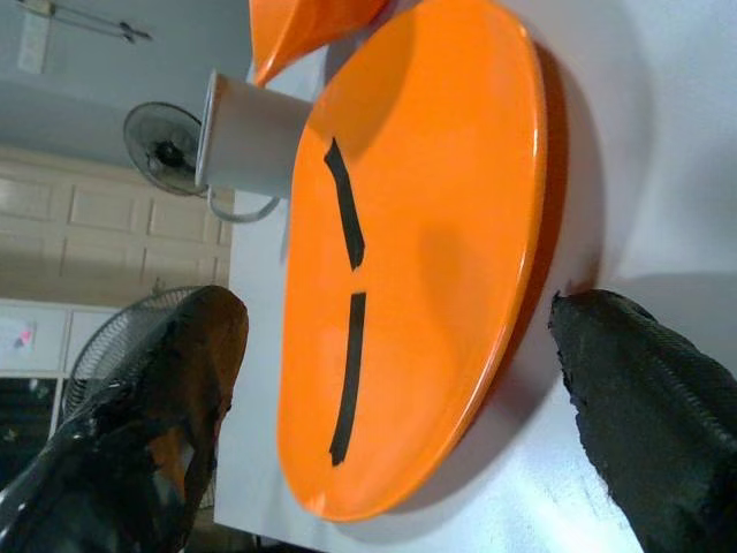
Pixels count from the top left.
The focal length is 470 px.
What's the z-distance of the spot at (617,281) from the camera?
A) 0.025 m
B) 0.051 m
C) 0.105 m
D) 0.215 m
C) 0.105 m
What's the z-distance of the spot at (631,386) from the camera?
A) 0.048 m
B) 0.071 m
B) 0.071 m
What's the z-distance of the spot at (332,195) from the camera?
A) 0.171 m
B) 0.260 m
B) 0.260 m
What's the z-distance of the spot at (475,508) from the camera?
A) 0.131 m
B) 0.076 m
A) 0.131 m
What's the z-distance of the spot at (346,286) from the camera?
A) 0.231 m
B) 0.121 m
A) 0.231 m
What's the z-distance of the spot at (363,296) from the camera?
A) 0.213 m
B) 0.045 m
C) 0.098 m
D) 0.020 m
A) 0.213 m
